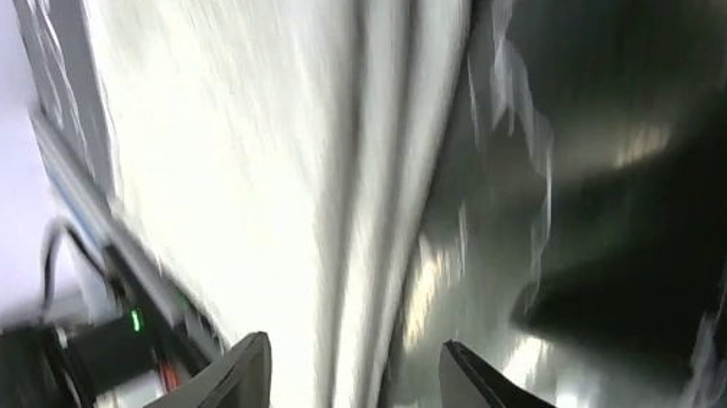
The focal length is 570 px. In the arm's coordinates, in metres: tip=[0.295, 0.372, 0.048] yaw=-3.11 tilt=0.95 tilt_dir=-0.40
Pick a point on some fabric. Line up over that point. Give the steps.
Fabric: pixel (279, 59)
Spot straight below the gripper: (442, 304)
Error right in the image ~ -0.069 m
Error up in the image ~ 0.061 m
Image right, in the arm's axes = (cos(yaw), sin(yaw)) = (cos(-3.11), sin(-3.11)) = (-1.000, -0.032)
Image up, in the arm's axes = (-sin(yaw), cos(yaw)) = (0.032, -1.000)
Move = error right * image right + error up * image up = -0.069 * (-1.000, -0.032) + 0.061 * (0.032, -1.000) = (0.071, -0.059) m
Goal = tip + move = (0.295, 0.372) + (0.071, -0.059) = (0.366, 0.313) m
Distance to move = sqrt(0.071**2 + (-0.059)**2) = 0.092 m
Already lined up (within 0.02 m)? 0.092 >= 0.02, so no
